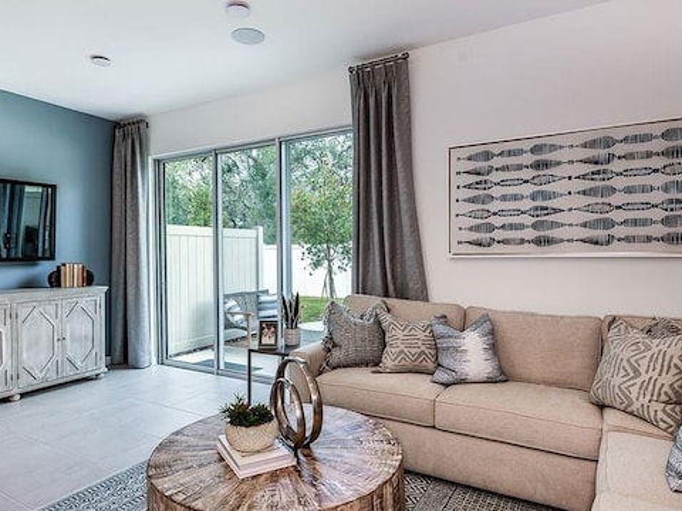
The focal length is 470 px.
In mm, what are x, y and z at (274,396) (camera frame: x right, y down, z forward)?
(-266, 566, 1887)

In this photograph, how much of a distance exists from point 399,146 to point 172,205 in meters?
2.81

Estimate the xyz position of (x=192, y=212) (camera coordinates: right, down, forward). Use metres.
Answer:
(-1.58, -0.46, 4.97)

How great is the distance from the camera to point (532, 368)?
9.05 ft

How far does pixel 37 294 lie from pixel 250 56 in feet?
8.91

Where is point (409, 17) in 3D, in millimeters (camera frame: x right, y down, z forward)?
(436, -1513, 3016)

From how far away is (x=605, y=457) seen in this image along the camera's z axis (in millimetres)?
1859

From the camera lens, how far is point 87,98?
4476mm

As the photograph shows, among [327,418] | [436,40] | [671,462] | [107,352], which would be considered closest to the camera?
[671,462]

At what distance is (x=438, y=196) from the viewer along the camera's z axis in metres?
3.44

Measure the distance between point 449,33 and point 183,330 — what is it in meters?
3.87

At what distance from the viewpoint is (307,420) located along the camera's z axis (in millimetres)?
2073

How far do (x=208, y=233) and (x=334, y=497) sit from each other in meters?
3.82

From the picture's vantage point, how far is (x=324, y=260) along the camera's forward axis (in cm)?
413

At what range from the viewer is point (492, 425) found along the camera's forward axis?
91.3 inches

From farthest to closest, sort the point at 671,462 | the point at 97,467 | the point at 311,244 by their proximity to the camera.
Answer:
the point at 311,244
the point at 97,467
the point at 671,462

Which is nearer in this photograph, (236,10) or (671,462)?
(671,462)

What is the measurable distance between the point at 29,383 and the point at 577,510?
163 inches

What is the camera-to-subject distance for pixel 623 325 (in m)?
2.54

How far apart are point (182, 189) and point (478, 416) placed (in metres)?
3.90

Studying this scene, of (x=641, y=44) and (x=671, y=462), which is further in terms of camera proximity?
(x=641, y=44)

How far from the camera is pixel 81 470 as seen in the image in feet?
8.70

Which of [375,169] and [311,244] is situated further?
[311,244]
